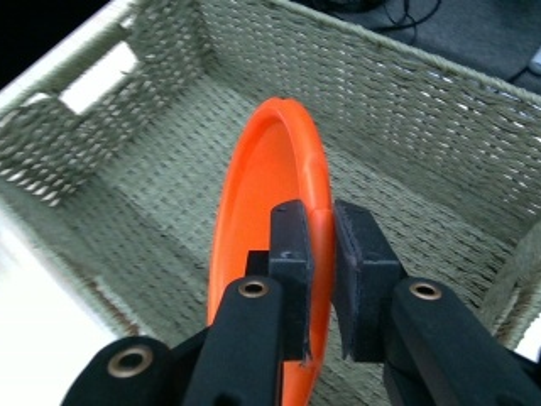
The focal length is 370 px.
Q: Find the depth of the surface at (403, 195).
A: Roughly 32.7 cm.
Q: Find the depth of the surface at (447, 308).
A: Roughly 6.2 cm.
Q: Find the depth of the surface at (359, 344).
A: Roughly 7.4 cm.
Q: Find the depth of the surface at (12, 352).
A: Roughly 33.8 cm.
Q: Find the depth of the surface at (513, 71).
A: Roughly 135.1 cm.
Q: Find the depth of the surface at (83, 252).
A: Roughly 30.5 cm.
